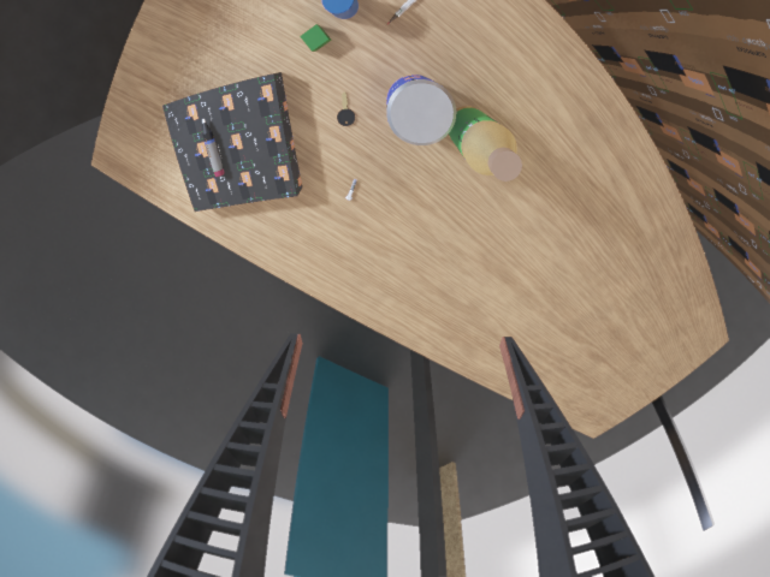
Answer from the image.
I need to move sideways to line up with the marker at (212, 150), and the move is 10 in left.
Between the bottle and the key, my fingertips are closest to the bottle.
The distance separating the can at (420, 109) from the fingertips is 11 in.
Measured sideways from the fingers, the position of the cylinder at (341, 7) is 2 in left.
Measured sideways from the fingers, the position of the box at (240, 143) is 8 in left.
